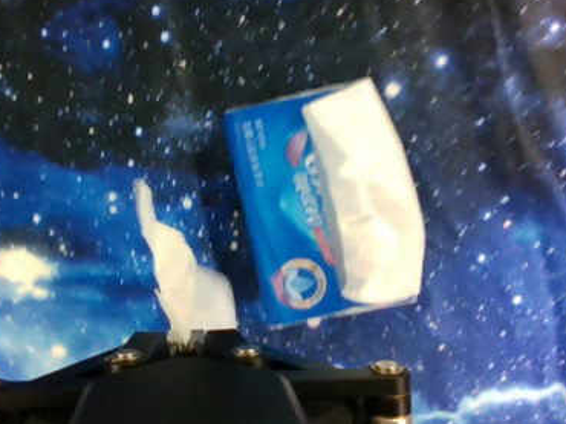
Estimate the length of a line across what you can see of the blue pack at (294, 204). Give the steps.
Physical span ≈ 13.3 cm
Edge pixels: (277, 100), (313, 316)
Apparent span = √((313 - 277)² + (316 - 100)²) = 219 px
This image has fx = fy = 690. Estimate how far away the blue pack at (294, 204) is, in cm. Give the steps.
Depth = focal length × physical span / apparent span = 690 × 13.3 / 219 = 41.9 cm
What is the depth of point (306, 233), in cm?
41.8
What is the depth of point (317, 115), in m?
0.402
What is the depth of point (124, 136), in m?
0.462
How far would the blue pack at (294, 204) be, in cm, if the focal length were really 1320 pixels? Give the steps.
Depth = focal length × physical span / apparent span = 1320 × 13.3 / 219 = 80.2 cm
